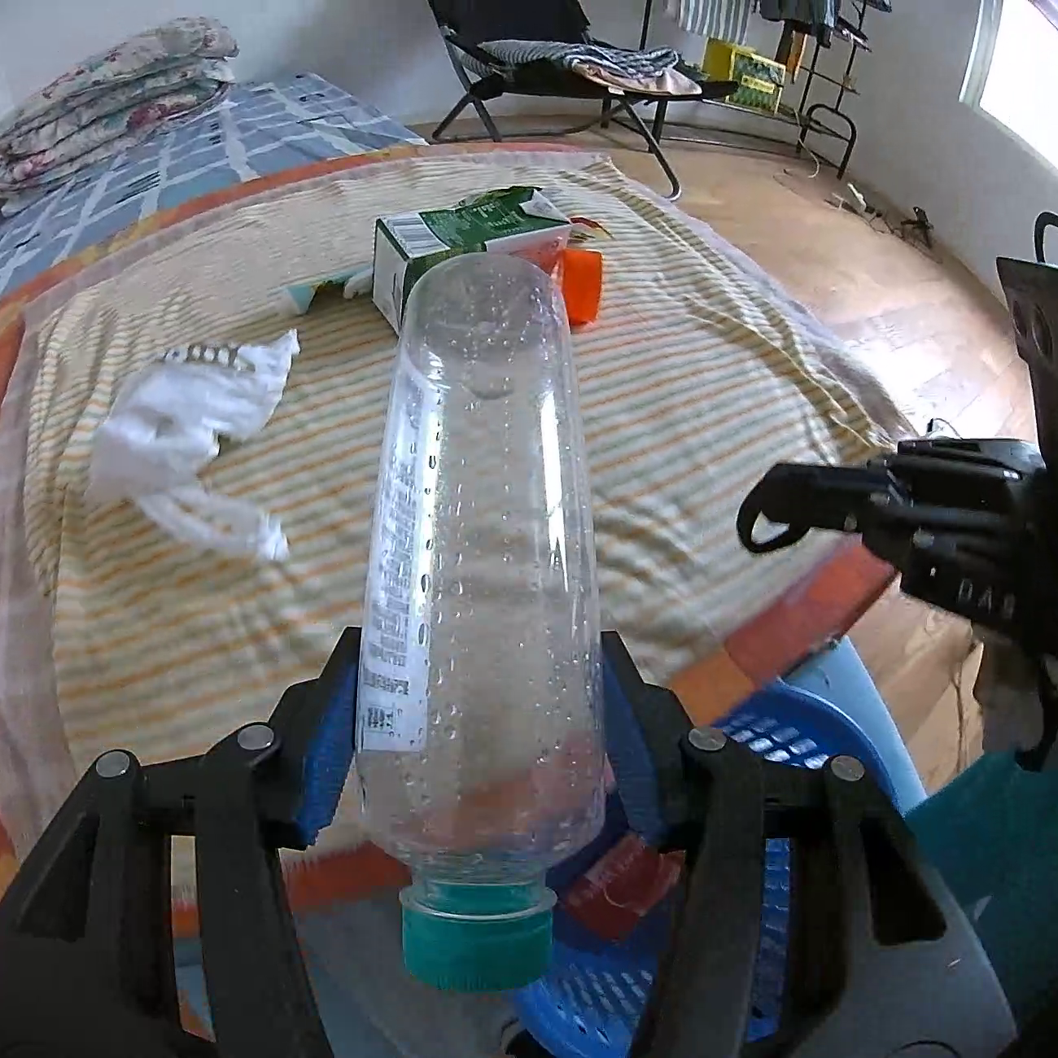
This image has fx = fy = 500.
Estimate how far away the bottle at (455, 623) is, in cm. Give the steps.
Actual span ≈ 5.0 cm
Edges: (361, 628), (597, 616)
Span in the image = √((597 - 361)² + (628 - 616)²) = 236 px
Distance = focal length · actual span / span in the image = 500 · 5.0 / 236 = 10.6 cm
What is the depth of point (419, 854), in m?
0.082
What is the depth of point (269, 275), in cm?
31.0
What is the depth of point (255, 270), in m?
0.313
